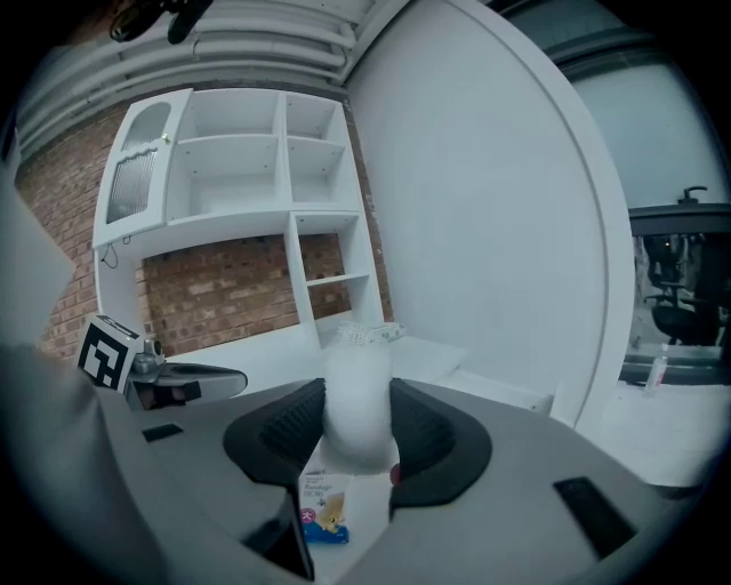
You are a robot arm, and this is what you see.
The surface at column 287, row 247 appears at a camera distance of 65.4cm.
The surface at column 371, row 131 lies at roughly 83.7cm from the camera.
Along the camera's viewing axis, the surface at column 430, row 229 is 71.1cm out.
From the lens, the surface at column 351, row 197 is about 66.0cm away.
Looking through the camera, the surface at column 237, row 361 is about 57.2cm away.
